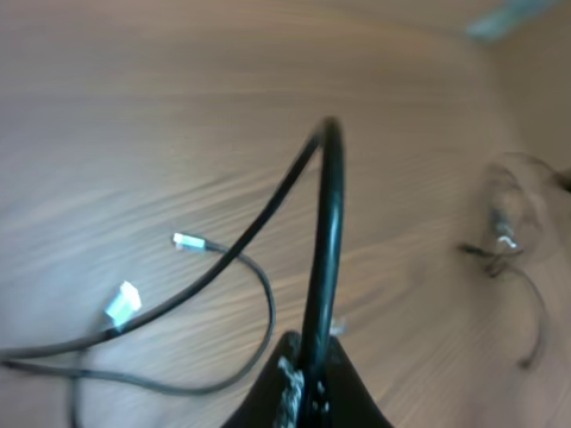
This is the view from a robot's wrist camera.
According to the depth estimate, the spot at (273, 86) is 48.2 centimeters from the camera.
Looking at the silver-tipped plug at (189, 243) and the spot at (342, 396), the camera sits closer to the spot at (342, 396).
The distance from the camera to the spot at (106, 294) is 32.2 centimeters.
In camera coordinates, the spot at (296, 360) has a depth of 7.7 centimeters.
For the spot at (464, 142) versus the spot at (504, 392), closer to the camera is the spot at (504, 392).
